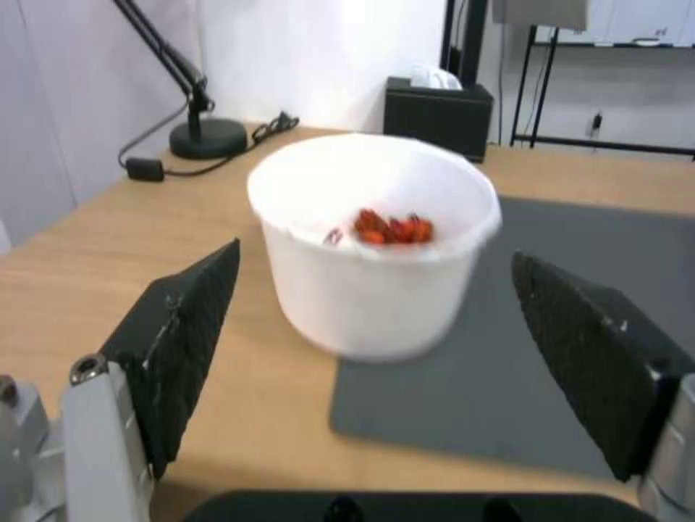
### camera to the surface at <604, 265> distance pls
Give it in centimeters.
Maybe 42.8 centimeters.

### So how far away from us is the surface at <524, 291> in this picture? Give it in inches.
Looks like 4.5 inches.

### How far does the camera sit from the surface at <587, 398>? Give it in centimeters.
Roughly 8.9 centimeters from the viewpoint.

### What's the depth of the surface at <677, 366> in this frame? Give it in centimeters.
I'd say 7.1 centimeters.

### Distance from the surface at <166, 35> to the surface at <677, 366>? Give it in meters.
Just about 0.922 meters.

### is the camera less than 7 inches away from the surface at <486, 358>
No.

